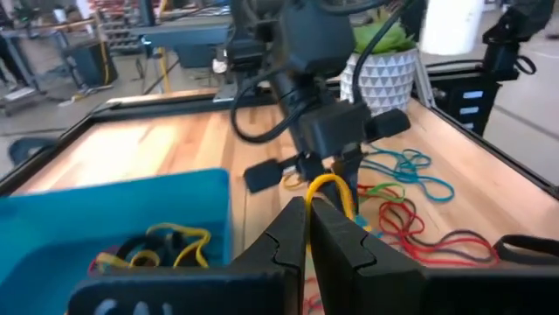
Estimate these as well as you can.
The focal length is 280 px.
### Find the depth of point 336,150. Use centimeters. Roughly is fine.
Around 24 centimeters.

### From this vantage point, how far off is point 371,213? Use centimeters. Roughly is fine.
Around 33 centimeters.

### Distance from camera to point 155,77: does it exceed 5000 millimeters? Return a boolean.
False

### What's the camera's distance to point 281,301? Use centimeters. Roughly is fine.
Around 4 centimeters.

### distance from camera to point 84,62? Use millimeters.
Around 3539 millimeters.

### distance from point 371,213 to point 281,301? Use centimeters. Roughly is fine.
Around 31 centimeters.

